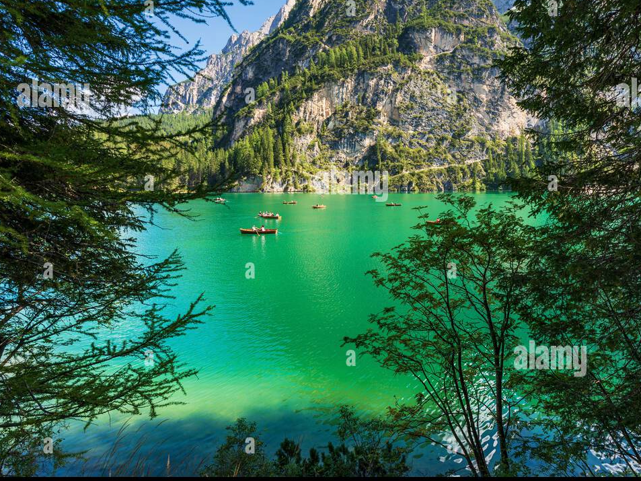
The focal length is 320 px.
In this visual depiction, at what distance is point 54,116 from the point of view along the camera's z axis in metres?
3.90

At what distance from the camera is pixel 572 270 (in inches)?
155

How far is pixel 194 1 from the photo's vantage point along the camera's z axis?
3.22 meters

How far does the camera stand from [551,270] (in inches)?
184

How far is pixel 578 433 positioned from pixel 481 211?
3988mm

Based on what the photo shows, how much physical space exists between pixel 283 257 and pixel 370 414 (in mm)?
19456

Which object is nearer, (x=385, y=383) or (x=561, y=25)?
(x=561, y=25)

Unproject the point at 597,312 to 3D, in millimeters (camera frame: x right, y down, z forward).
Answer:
(4015, 1032, 4342)

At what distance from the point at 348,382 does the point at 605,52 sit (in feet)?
35.9

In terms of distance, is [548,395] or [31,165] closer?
[31,165]

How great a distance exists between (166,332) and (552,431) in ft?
28.5

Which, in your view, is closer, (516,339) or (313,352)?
(516,339)

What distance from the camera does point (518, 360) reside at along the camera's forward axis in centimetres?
551

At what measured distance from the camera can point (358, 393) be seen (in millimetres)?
10686

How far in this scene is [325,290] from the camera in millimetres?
20354

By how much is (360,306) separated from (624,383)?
1332 centimetres

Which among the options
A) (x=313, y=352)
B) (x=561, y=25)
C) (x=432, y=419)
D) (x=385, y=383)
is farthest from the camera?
(x=313, y=352)

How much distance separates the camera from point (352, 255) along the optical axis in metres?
27.4

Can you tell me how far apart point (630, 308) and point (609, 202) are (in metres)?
1.41

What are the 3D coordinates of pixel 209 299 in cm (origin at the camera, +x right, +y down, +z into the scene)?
(-616, 322, 1941)

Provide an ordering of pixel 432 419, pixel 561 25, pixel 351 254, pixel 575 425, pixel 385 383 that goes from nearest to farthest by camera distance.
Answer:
pixel 561 25 < pixel 575 425 < pixel 432 419 < pixel 385 383 < pixel 351 254

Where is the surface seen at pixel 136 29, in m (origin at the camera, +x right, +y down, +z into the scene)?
(-1.84, -2.15, 3.29)

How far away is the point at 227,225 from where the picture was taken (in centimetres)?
4495
